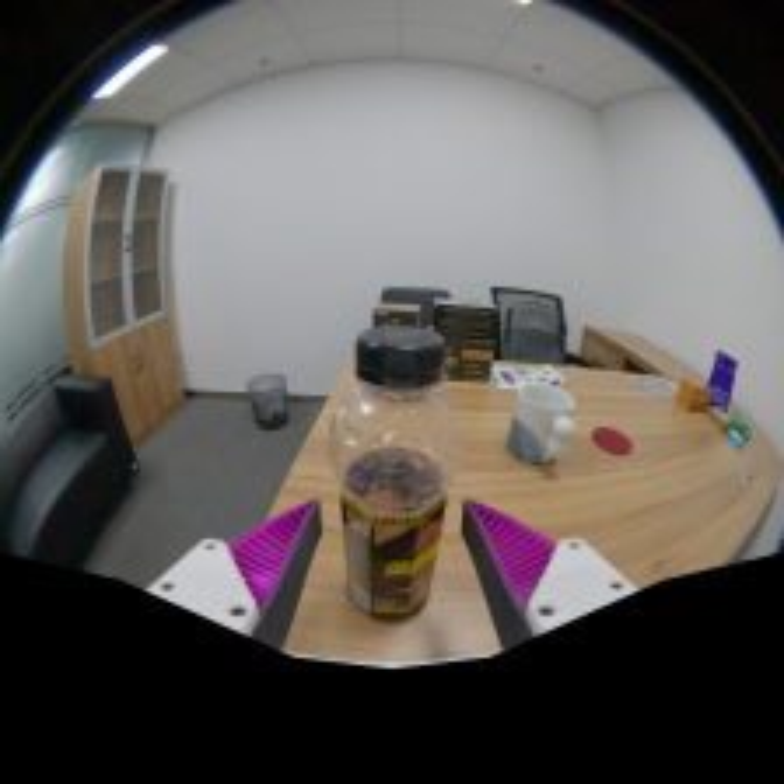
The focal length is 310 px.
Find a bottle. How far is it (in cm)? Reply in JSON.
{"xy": [397, 439], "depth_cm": 12.9}
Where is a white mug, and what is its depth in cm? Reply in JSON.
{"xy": [544, 428], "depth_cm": 37.8}
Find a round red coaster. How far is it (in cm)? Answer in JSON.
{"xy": [610, 439], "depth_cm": 45.3}
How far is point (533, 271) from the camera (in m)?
1.719
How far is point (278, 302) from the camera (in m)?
1.863
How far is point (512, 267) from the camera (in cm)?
172.2
